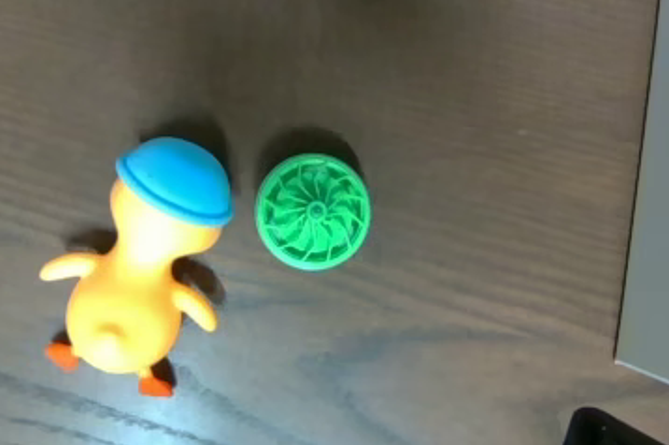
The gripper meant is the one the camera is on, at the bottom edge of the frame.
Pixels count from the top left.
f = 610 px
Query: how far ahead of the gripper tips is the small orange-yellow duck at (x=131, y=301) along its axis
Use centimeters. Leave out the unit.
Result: 14
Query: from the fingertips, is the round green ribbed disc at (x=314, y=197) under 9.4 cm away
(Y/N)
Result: N
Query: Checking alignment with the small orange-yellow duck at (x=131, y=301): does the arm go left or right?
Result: left
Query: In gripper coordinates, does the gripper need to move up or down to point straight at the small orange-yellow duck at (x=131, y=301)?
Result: down
